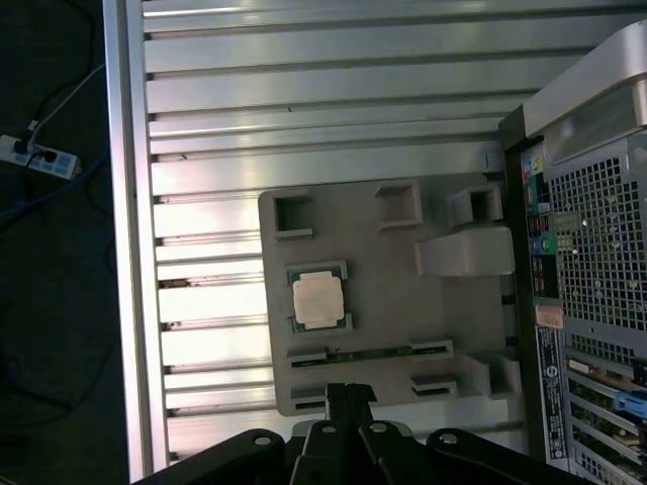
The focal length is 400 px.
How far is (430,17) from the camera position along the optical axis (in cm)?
39.0

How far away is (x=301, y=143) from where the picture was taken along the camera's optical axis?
1.252 feet

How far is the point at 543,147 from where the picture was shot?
331mm

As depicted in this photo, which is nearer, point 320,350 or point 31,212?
point 320,350

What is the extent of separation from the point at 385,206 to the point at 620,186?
0.583ft

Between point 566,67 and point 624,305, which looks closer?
point 624,305

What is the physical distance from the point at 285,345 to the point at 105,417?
107.2 centimetres

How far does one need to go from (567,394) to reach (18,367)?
1383 mm

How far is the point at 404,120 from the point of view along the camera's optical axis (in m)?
0.385

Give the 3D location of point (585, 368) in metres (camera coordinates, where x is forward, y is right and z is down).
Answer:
(0.317, 0.211, 0.096)

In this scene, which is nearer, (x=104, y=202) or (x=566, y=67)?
(x=566, y=67)

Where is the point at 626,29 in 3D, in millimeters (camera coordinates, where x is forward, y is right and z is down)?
(223, 171, -123)

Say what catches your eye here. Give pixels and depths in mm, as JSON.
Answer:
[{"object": "grey holder", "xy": [394, 304], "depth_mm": 370}, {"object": "slatted worktop", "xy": [304, 101], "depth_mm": 383}, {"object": "open computer case", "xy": [591, 232], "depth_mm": 285}]

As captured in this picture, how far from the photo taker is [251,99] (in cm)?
38.2

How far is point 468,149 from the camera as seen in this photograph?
38.4 centimetres

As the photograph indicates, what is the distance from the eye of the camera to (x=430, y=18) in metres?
0.390

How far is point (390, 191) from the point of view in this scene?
35.4 cm

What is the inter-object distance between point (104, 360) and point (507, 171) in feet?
3.928
